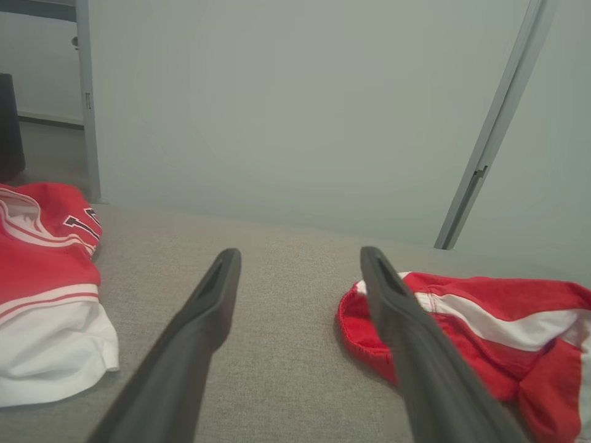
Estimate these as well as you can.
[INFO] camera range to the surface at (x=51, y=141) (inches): 81.2
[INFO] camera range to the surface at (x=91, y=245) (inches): 12.6
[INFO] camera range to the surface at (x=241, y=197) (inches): 30.8
